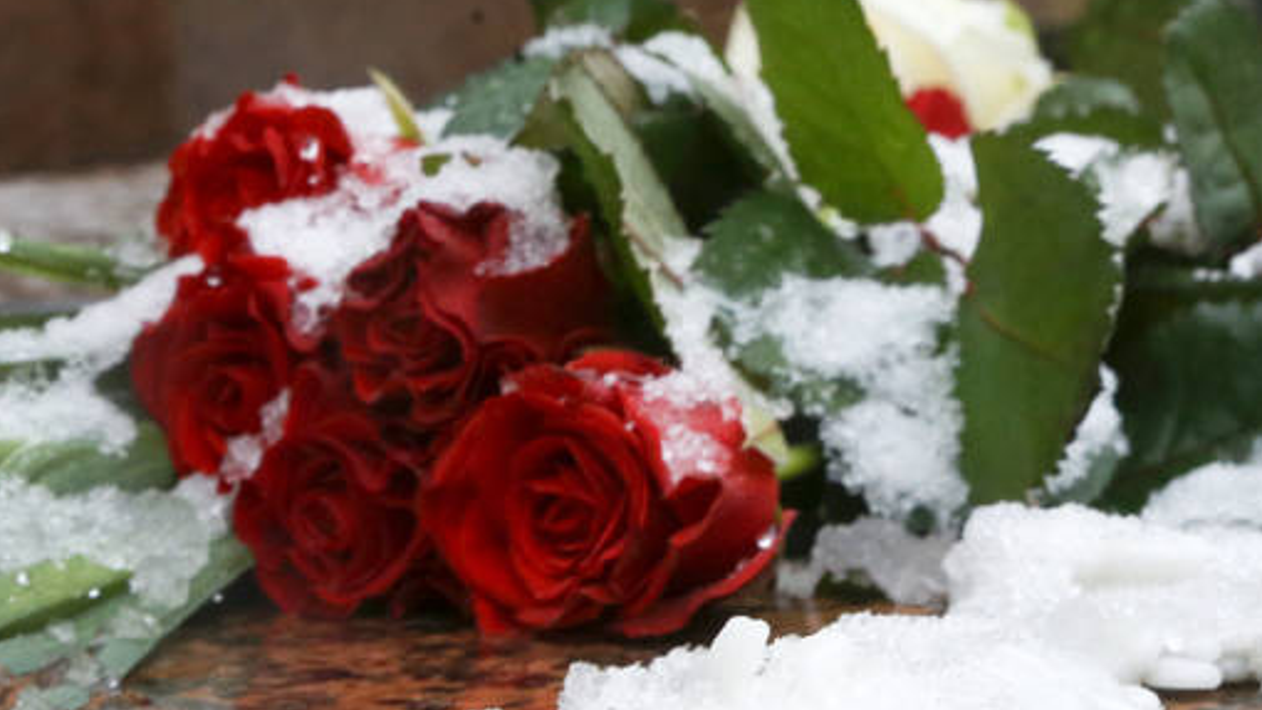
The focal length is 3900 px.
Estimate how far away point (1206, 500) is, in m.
0.694
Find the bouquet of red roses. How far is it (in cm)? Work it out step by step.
Position in the image: (434, 382)
Edge pixels: (169, 189), (726, 594)
Apparent span = sqrt((726 - 169)^2 + (594 - 189)^2) = 689 px
True span ≈ 11.9 cm
Depth = focal length * true span / apparent span = 3900 * 11.9 / 689 = 67.4 cm
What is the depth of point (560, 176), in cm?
68.7
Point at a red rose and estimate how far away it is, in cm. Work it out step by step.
Position in the image: (600, 500)
Edge pixels: (421, 503), (778, 498)
Apparent span = sqrt((778 - 421)^2 + (503 - 498)^2) = 357 px
True span ≈ 5.9 cm
Depth = focal length * true span / apparent span = 3900 * 5.9 / 357 = 64.5 cm
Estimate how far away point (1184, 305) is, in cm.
71.5
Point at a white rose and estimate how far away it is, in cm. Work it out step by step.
Position in the image: (929, 35)
Edge pixels: (741, 11), (1052, 75)
Apparent span = sqrt((1052 - 741)^2 + (75 - 11)^2) = 318 px
True span ≈ 7.3 cm
Depth = focal length * true span / apparent span = 3900 * 7.3 / 318 = 89.5 cm
